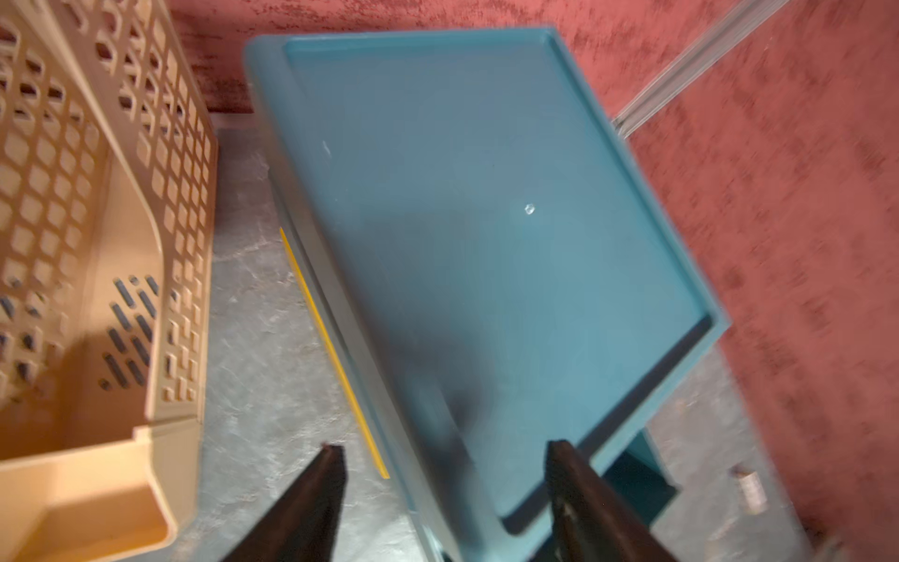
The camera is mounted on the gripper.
the tan slotted file organizer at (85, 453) side relative to gripper (left/right)	left
forward distance from the fingertips along the gripper's pointing direction to the tan slotted file organizer	46 mm
